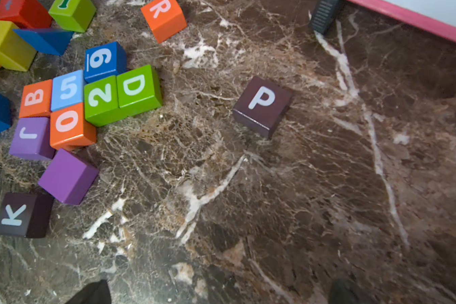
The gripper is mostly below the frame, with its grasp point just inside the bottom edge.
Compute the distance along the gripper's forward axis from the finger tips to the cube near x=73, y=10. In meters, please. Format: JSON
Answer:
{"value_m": 0.184}
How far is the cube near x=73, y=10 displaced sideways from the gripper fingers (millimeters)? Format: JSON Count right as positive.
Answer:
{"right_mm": -134}
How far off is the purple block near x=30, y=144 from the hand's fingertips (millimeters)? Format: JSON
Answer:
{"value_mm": 183}
